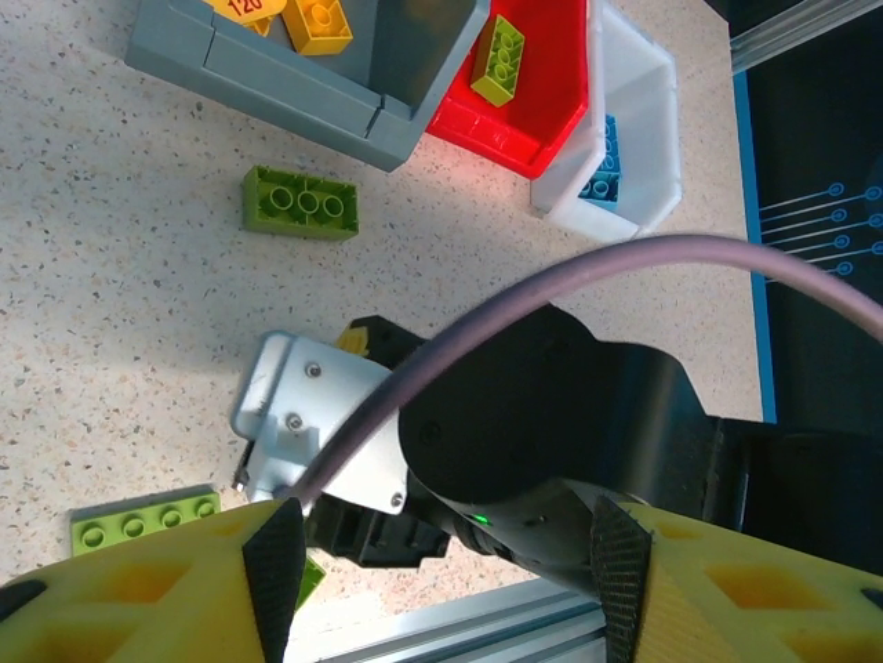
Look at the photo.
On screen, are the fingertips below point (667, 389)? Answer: yes
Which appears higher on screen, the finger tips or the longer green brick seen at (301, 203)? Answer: the longer green brick seen at (301, 203)
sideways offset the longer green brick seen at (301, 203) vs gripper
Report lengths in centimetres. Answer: 8.9 centimetres left
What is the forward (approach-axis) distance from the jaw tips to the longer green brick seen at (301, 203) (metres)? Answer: 0.251 metres
